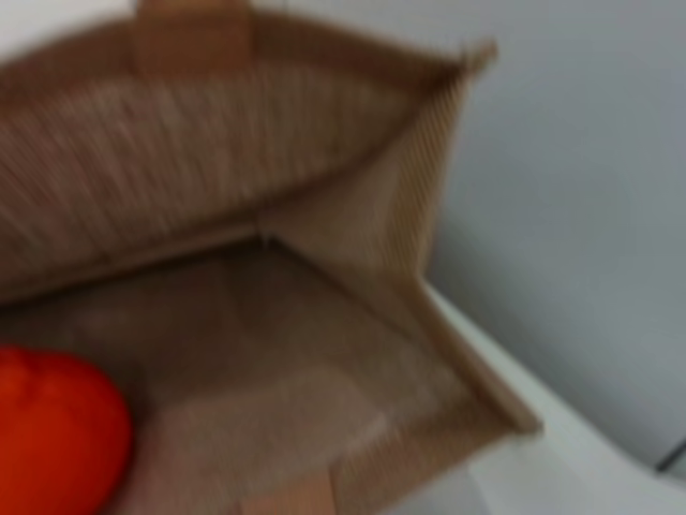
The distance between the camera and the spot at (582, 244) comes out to 37 centimeters.
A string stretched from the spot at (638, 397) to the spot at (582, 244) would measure 9 centimeters.
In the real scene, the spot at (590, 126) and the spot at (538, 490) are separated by 19 centimeters, point to point.
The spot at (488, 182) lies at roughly 40 centimeters from the camera.
